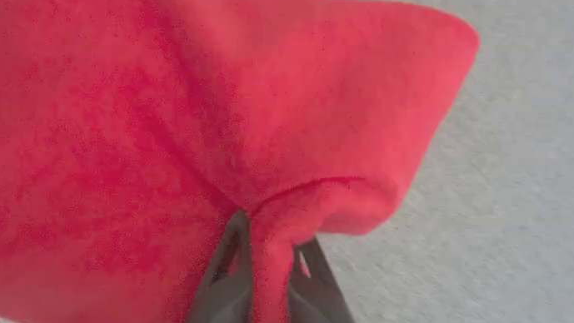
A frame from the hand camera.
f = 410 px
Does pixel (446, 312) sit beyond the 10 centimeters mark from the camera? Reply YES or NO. YES
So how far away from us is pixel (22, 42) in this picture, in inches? 5.3 inches
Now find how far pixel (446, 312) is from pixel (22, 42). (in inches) 8.6 inches
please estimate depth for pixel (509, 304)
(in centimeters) 22.1 centimeters
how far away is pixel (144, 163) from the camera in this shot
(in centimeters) 13.8 centimeters
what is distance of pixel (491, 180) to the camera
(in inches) 8.9 inches
